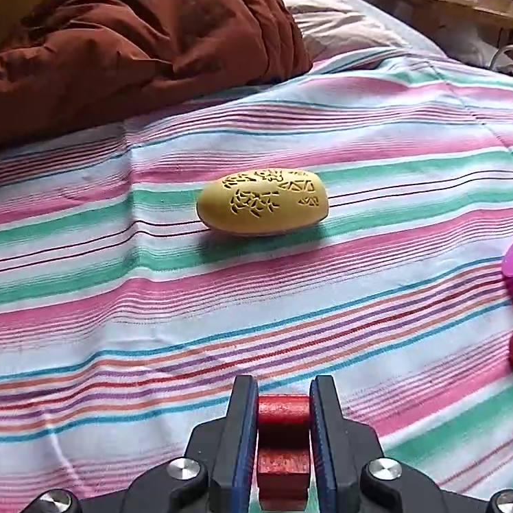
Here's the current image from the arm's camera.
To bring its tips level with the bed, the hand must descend 49 millimeters.
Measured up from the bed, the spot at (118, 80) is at 35 millimeters.
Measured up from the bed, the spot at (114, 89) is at 29 millimeters.
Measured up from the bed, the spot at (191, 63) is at 33 millimeters.
